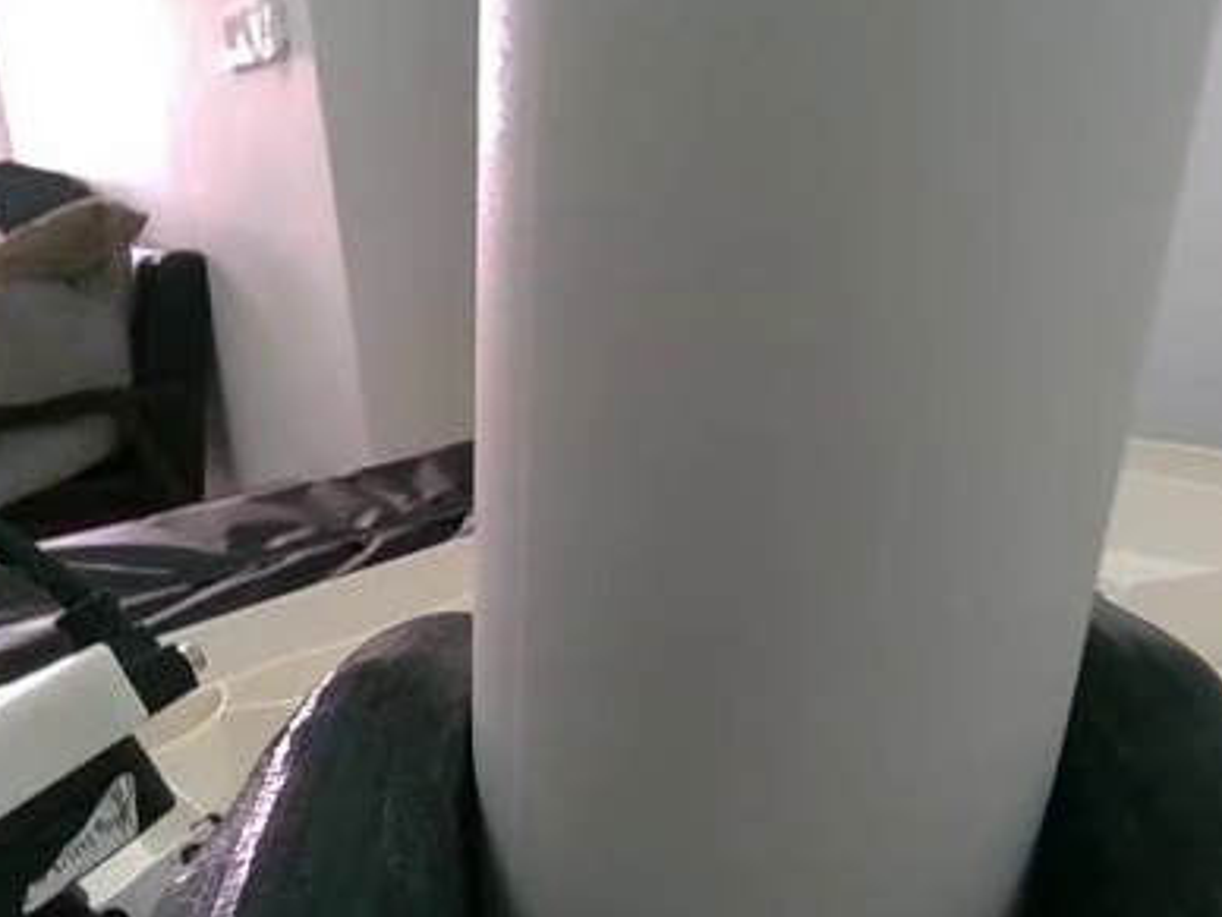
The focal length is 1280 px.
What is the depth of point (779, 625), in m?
0.06
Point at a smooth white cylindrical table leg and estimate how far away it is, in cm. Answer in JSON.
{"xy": [842, 58], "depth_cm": 5.5}
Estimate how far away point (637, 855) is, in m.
0.07
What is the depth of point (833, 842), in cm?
6.3
